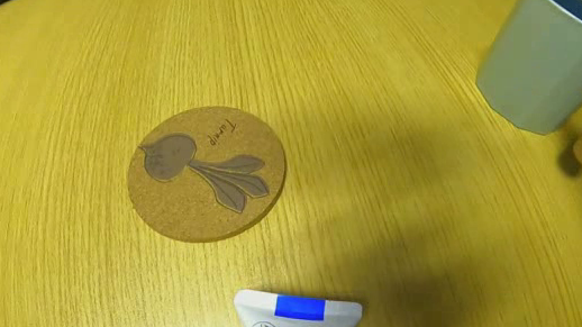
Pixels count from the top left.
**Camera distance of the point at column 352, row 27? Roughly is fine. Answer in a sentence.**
That's 26 centimeters.

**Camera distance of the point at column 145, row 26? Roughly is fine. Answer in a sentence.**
That's 27 centimeters.

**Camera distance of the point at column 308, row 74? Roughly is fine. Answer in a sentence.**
That's 23 centimeters.

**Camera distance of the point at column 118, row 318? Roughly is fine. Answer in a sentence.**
That's 14 centimeters.

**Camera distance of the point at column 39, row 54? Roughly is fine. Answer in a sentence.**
That's 25 centimeters.

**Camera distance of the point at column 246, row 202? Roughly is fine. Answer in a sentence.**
That's 17 centimeters.

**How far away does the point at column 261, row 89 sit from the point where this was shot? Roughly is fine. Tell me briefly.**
Approximately 22 centimeters.

